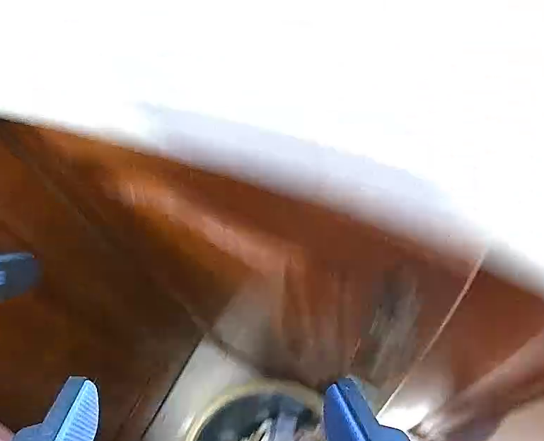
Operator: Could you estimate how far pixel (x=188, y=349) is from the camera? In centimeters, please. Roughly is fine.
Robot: Roughly 84 centimeters
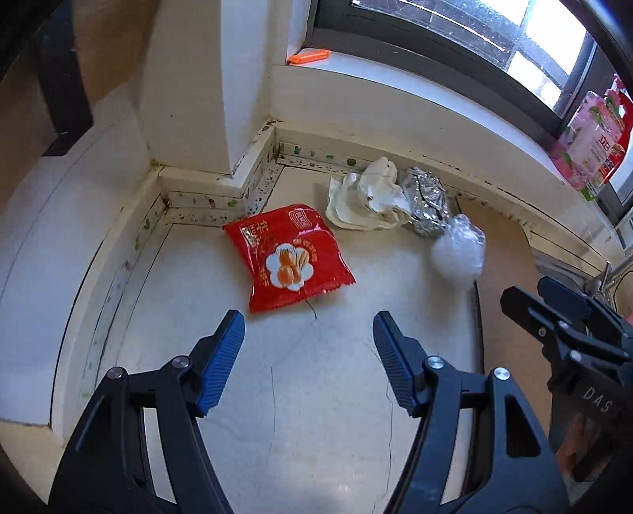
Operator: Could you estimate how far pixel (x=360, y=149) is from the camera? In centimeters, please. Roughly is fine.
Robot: Roughly 25 centimeters
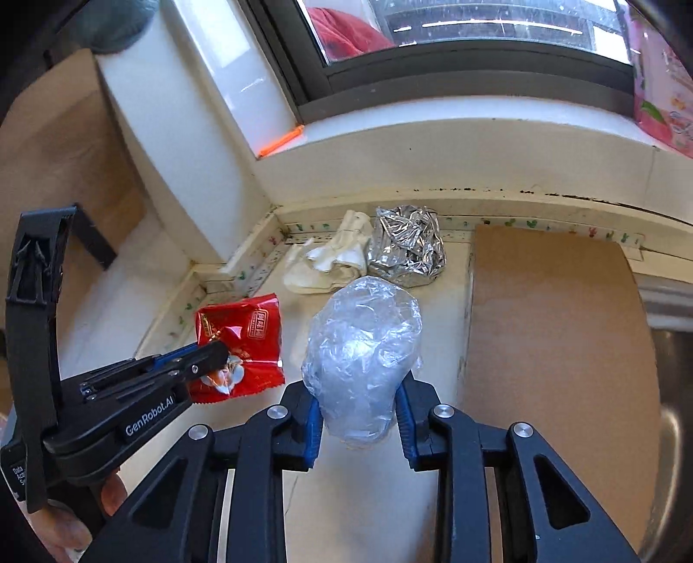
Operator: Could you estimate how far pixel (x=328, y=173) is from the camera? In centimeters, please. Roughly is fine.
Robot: Roughly 25 centimeters
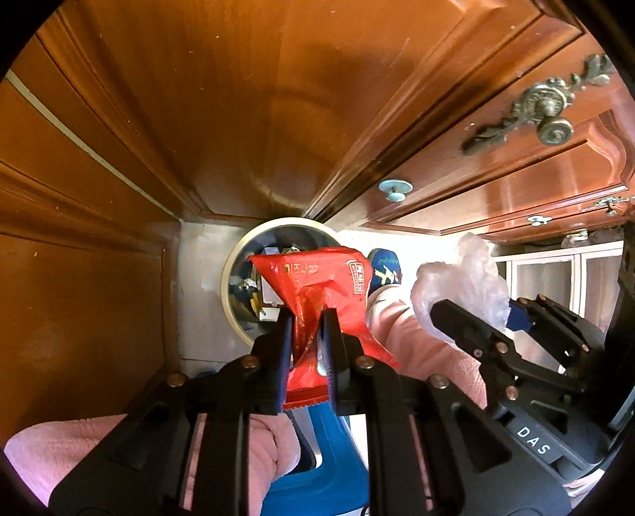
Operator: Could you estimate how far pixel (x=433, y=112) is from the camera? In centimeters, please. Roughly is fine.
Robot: Roughly 12 centimeters
